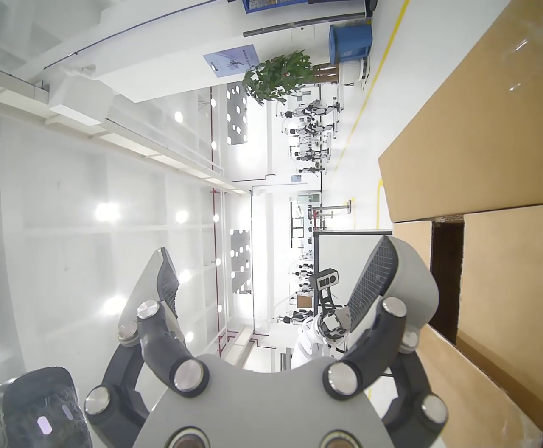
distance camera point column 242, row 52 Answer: approximately 2.50 m
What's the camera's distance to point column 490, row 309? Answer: approximately 0.16 m
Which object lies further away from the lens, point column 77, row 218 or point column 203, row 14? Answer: point column 77, row 218
